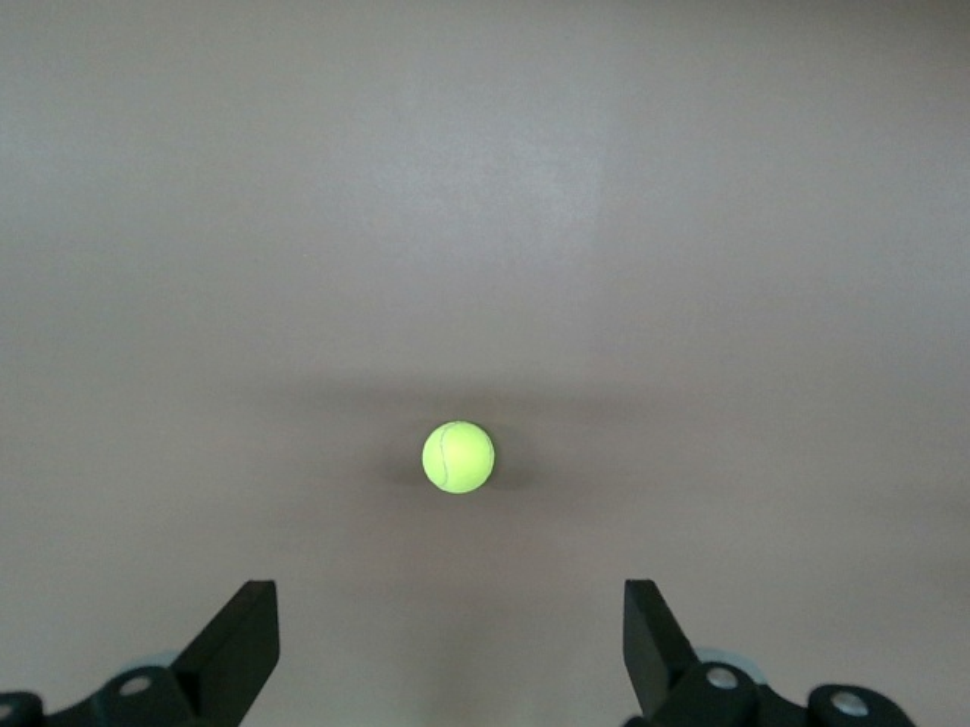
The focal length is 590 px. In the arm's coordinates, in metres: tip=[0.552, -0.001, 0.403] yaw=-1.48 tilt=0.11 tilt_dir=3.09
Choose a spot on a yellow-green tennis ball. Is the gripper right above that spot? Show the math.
Yellow-green tennis ball: pixel (459, 453)
Spot straight below the gripper: (485, 352)
Gap right in the picture: about -0.022 m
Gap up in the picture: about -0.074 m
Picture right, in the arm's axes = (cos(yaw), sin(yaw)) = (cos(-1.48), sin(-1.48)) = (0.091, -0.996)
Picture up, in the arm's axes = (-sin(yaw), cos(yaw)) = (0.996, 0.091)
Move = gap right * picture right + gap up * picture up = -0.022 * (0.091, -0.996) + (-0.074) * (0.996, 0.091) = (-0.076, 0.015) m
New position = tip + move = (0.552, -0.001) + (-0.076, 0.015) = (0.476, 0.014) m
Length of the move = sqrt((-0.076)^2 + 0.015^2) = 0.077 m
Lined up (within 0.02 m)? 0.077 >= 0.02, so no
